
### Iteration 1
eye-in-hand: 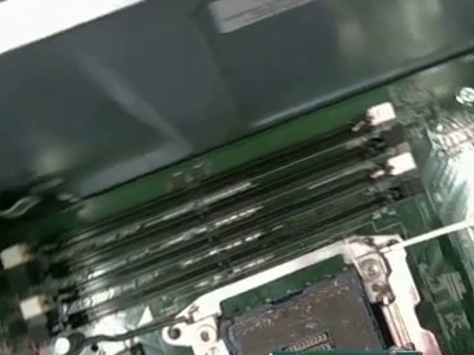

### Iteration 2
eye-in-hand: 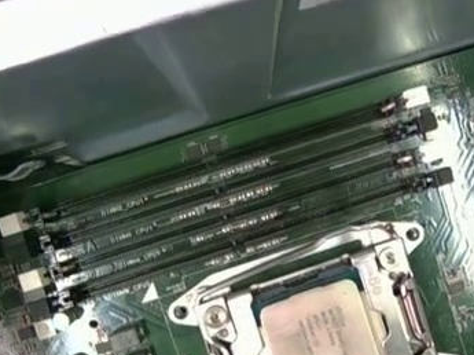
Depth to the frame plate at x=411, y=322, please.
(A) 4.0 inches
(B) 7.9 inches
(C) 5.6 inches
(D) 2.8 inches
(B)
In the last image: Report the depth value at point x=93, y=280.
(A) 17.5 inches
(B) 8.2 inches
(B)
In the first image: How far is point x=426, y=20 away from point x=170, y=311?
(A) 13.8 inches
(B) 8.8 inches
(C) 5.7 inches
(C)
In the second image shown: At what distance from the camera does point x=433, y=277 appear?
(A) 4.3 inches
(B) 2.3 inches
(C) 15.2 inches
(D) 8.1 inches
(D)
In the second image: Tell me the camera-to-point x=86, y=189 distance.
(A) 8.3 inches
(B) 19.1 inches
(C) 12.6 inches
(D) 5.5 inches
(A)
